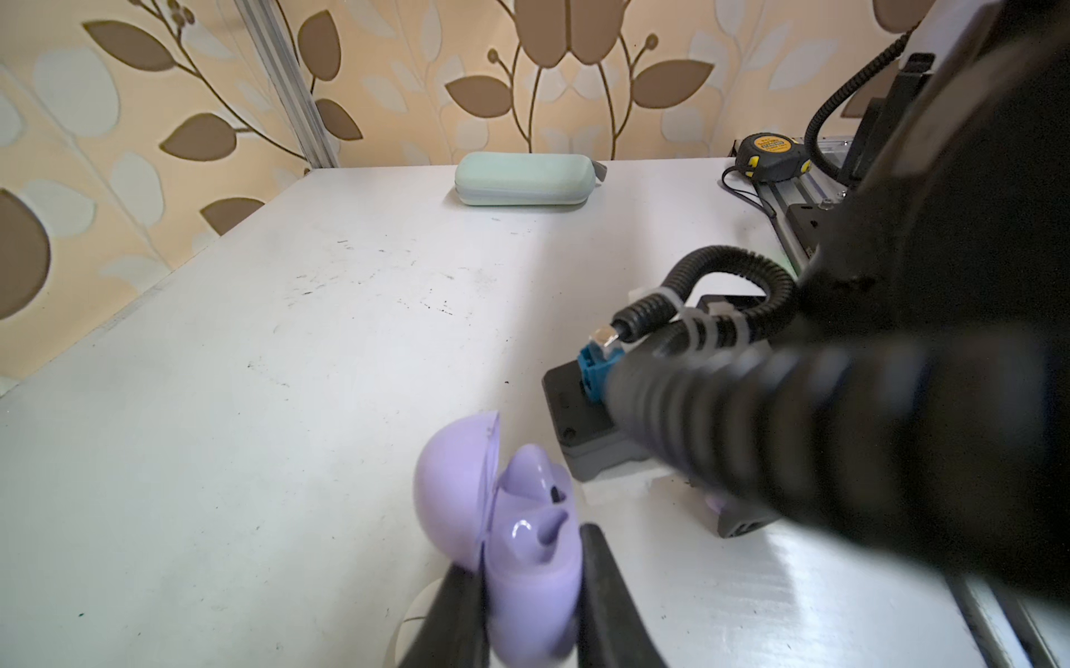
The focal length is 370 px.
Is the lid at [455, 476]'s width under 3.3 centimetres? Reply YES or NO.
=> YES.
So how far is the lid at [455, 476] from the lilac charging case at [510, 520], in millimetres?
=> My estimate is 15 millimetres.
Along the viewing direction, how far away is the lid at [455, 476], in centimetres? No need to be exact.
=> Roughly 8 centimetres from the viewpoint.
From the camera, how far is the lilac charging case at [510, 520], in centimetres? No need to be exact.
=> 8 centimetres or so.
